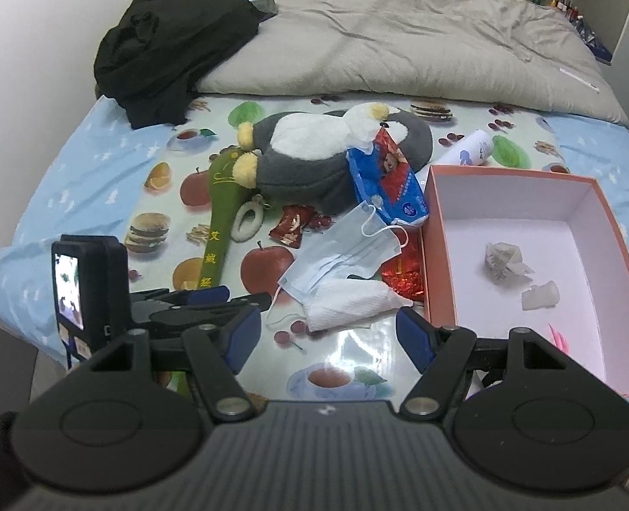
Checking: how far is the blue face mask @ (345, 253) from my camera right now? Around 46.5 centimeters.
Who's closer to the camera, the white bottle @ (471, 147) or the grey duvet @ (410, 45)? The white bottle is closer.
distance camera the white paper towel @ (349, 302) It's 41.1 centimeters away.
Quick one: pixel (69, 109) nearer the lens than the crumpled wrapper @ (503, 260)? no
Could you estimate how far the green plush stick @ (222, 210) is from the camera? Looks like 50.1 centimeters.
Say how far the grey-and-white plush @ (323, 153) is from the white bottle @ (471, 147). They're about 26.7 centimeters apart.
